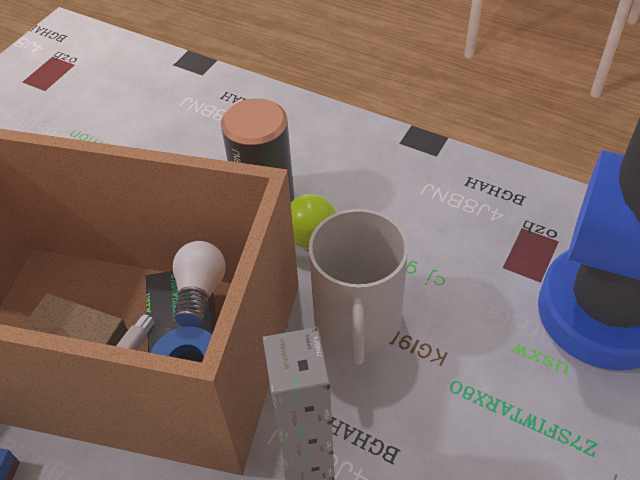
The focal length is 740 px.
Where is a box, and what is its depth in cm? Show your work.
Location: (301, 403)
Opposite edges: (275, 412), (330, 402)
Size in pixels = √((330 - 275)² + (412 - 402)²) = 56 px
Physical size ≈ 3.7 cm
Depth = focal length · physical size / size in pixels = 740 · 3.7 / 56 = 48.9 cm
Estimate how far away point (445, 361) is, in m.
0.69
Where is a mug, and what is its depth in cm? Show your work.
Location: (358, 260)
Opposite edges: (358, 209), (358, 364)
Size in pixels = 364 - 209 = 155 px
Physical size ≈ 13.8 cm
Depth = focal length · physical size / size in pixels = 740 · 13.8 / 155 = 65.9 cm
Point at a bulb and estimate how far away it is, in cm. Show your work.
Location: (196, 280)
Opposite edges: (199, 241), (199, 325)
Size in pixels = 325 - 241 = 84 px
Physical size ≈ 7.3 cm
Depth = focal length · physical size / size in pixels = 740 · 7.3 / 84 = 64.3 cm
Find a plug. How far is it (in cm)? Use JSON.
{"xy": [137, 333], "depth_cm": 64.1}
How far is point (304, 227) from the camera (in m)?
0.74
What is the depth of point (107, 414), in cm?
58.9
